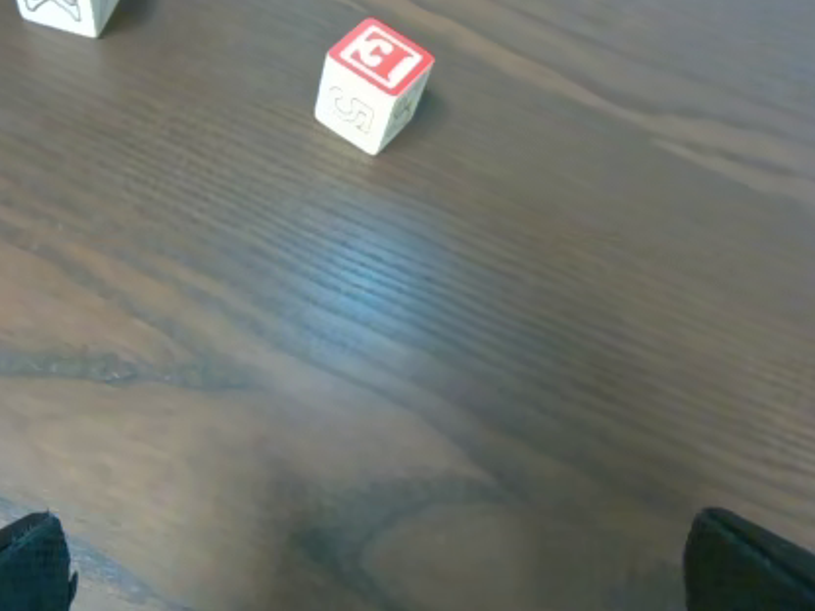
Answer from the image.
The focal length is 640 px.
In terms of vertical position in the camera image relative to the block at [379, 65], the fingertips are further down.
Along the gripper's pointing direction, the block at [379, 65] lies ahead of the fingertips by 17 centimetres.
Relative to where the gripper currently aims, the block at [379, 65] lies 0 centimetres to the right and 6 centimetres up.
